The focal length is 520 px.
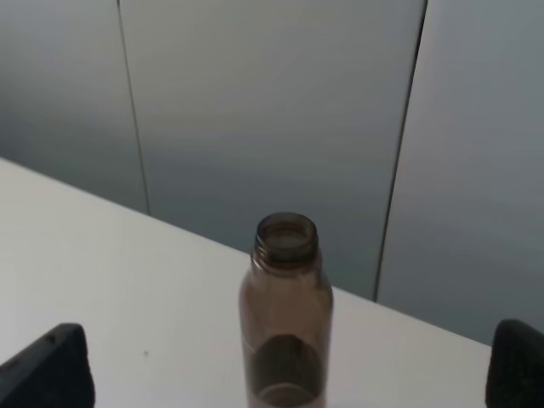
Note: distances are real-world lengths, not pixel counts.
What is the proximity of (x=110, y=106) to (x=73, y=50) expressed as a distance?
0.10 m

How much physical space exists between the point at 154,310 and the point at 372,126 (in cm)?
31.9

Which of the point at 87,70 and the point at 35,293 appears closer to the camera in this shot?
the point at 35,293

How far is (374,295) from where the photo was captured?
0.75 metres

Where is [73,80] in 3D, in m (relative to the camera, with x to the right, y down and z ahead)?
(-0.312, -0.194, 0.814)

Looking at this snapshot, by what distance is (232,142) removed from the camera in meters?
0.72

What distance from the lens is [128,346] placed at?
0.49 m

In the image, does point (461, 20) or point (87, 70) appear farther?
point (87, 70)

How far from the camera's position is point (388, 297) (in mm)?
734

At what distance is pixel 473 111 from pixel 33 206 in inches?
20.00

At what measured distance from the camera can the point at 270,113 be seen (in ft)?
2.17

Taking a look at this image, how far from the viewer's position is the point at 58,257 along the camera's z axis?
0.56 m

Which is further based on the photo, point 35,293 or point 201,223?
point 201,223

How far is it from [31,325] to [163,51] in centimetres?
38.5

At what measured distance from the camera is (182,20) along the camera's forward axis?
2.134ft

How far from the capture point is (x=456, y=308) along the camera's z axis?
68.1 cm

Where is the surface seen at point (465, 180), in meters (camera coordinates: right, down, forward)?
(0.214, -0.027, 0.582)

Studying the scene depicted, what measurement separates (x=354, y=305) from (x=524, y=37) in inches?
12.28

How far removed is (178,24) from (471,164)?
0.39 m

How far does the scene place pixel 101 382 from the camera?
1.499ft

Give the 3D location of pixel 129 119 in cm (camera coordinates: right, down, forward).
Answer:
(-22.0, -13.1, 79.4)
